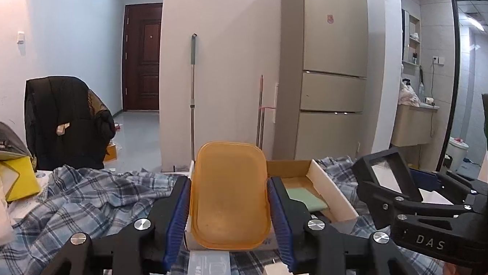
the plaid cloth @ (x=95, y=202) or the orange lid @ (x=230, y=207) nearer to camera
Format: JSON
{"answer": "orange lid"}
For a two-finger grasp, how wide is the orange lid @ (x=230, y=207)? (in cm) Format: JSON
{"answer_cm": 3.6}
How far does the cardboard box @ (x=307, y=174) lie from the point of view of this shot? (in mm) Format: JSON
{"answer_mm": 436}
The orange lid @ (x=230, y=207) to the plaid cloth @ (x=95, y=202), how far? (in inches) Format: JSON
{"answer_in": 11.8}
